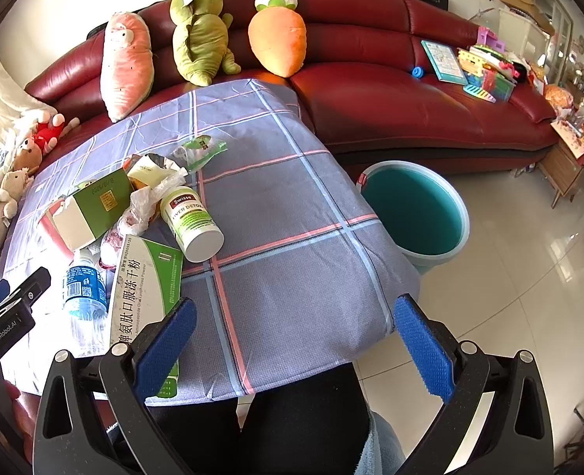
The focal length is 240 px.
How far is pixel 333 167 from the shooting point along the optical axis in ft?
1.167

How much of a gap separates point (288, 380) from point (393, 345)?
1.937 ft

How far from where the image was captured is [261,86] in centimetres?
54.7

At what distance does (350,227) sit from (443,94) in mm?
875

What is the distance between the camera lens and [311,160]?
0.364 meters

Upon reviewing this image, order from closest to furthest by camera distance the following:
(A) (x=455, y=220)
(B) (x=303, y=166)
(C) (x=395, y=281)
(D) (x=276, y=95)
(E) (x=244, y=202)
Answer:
1. (C) (x=395, y=281)
2. (E) (x=244, y=202)
3. (B) (x=303, y=166)
4. (A) (x=455, y=220)
5. (D) (x=276, y=95)

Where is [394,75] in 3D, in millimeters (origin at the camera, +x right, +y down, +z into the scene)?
(442, -694, 796)

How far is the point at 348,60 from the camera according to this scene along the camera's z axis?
0.877 meters

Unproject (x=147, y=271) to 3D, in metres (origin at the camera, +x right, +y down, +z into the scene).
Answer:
(-0.150, 0.036, 0.216)

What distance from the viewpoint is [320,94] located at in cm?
65.8

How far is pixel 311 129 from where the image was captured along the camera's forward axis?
1.977 ft

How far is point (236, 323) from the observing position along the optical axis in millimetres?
233

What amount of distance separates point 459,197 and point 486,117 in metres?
0.728

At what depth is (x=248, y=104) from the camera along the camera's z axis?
49.0 cm

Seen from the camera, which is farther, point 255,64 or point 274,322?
point 255,64

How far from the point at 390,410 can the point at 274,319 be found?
61.5cm

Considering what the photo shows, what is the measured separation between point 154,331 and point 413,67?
1.446 m

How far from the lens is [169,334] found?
84 millimetres

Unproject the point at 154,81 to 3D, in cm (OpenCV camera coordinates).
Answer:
(-60.6, -67.7, 76.0)

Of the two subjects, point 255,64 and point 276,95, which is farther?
point 255,64

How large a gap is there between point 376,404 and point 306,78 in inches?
43.93

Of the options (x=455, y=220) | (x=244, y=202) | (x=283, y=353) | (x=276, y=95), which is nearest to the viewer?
(x=283, y=353)

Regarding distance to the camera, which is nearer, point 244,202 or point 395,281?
point 395,281
